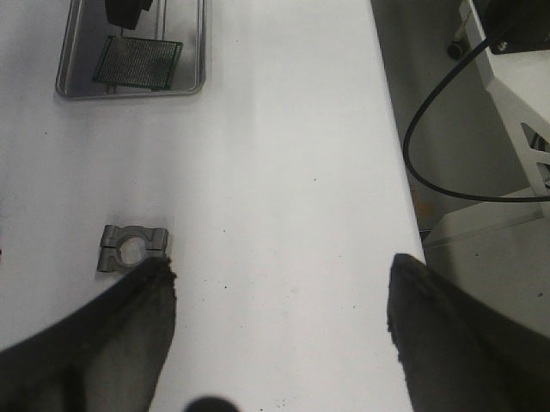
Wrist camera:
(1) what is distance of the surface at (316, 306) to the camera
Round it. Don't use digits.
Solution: Thirty-three centimetres
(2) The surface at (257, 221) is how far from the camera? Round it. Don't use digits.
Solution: Thirty-six centimetres
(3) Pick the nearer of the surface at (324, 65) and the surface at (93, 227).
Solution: The surface at (93, 227)
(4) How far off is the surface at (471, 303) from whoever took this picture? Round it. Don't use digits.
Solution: Nine centimetres
